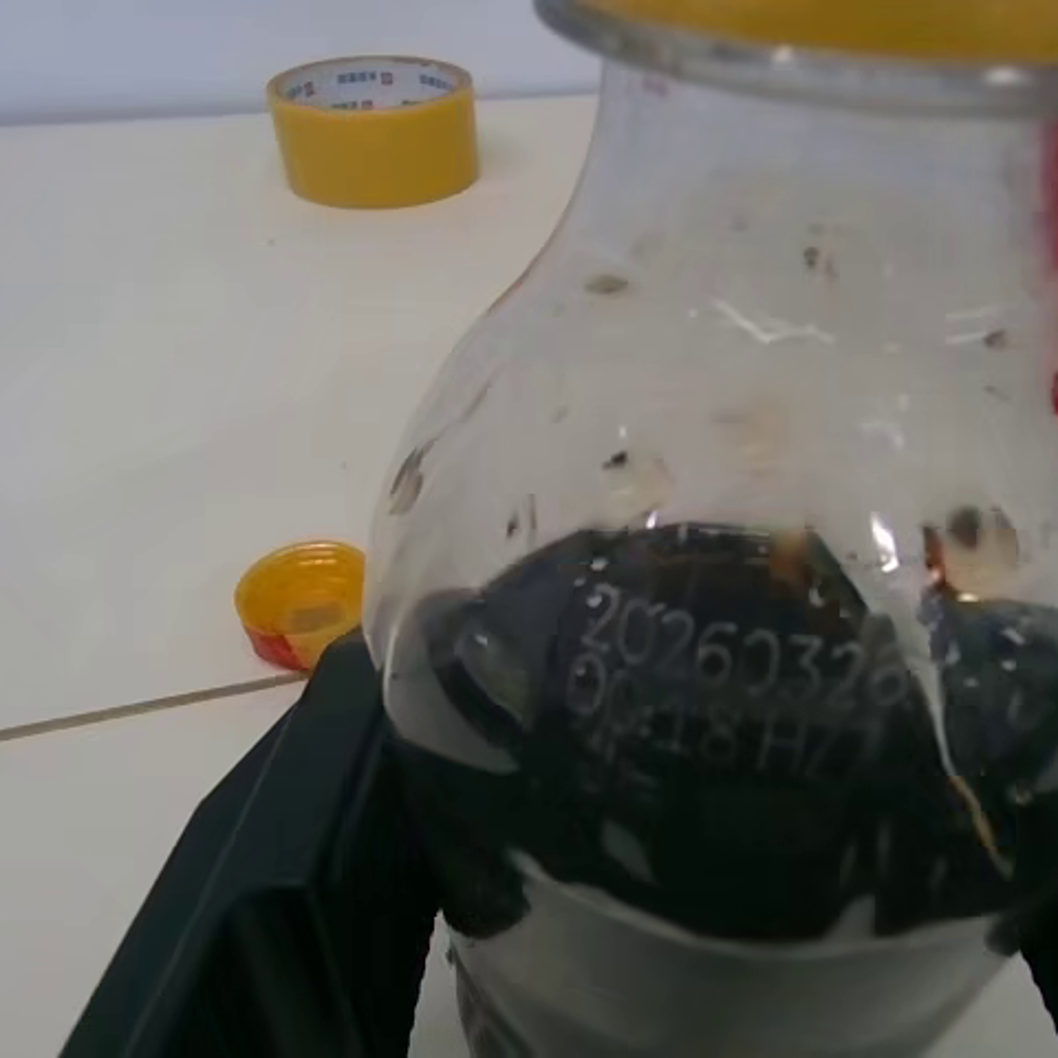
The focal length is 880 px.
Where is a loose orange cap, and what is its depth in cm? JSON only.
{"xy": [298, 600], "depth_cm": 19.0}
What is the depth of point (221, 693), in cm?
18.1
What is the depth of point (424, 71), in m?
0.396
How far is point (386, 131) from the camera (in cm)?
35.2
